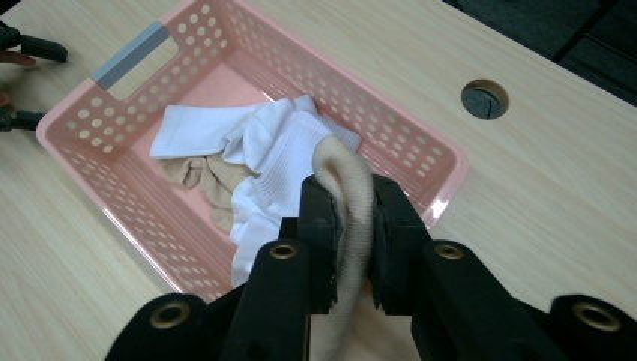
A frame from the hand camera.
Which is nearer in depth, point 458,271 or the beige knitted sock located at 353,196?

point 458,271

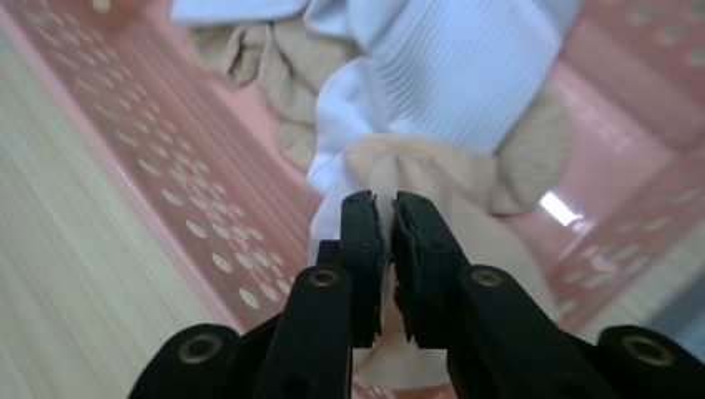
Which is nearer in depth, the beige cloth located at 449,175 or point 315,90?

the beige cloth located at 449,175

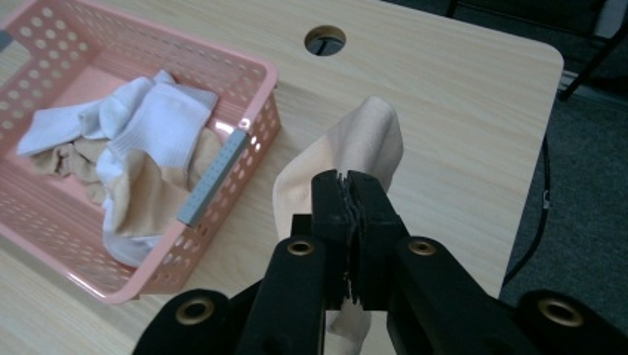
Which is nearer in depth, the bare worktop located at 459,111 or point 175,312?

point 175,312

